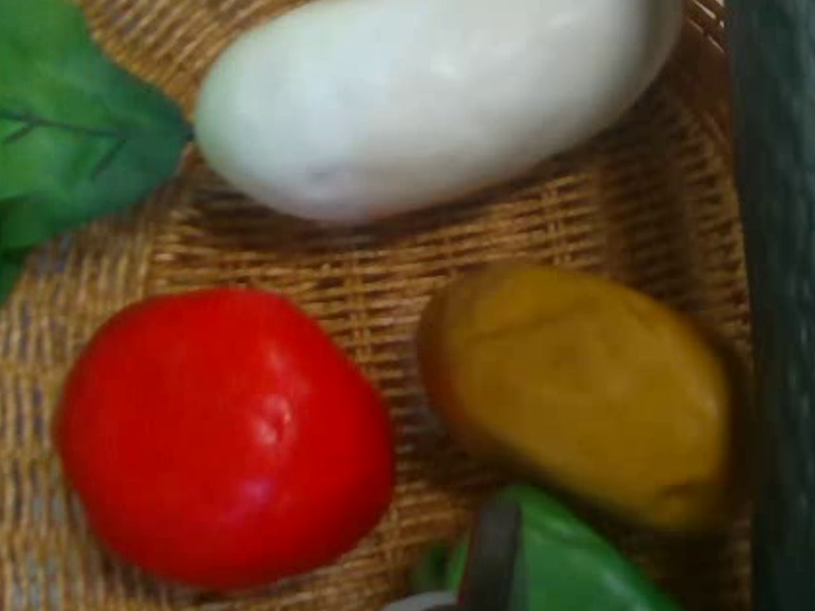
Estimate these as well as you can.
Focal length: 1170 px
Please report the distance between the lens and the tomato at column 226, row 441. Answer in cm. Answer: around 25.9 cm
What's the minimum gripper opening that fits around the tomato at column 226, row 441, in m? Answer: around 0.070 m
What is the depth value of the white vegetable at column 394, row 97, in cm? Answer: around 28.4 cm
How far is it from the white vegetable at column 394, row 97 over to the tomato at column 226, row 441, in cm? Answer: around 9.1 cm
